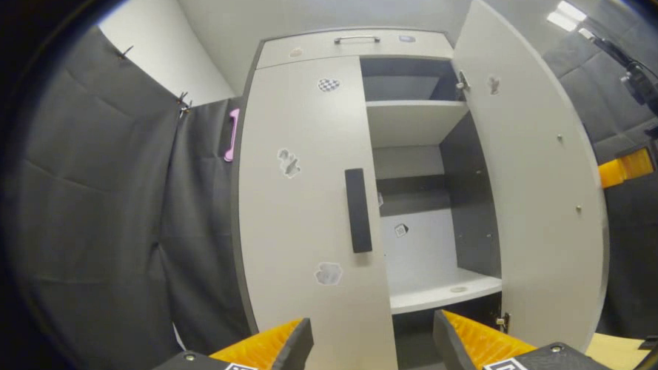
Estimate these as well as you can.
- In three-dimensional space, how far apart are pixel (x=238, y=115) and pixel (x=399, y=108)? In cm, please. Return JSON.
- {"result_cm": 36.4}
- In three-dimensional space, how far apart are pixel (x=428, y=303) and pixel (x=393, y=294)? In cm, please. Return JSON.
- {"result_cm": 12.4}
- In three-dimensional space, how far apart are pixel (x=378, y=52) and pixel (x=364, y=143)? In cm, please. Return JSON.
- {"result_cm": 30.5}
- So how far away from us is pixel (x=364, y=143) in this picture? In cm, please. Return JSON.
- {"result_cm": 44.0}
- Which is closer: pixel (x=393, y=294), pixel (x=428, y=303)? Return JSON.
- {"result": "pixel (x=428, y=303)"}
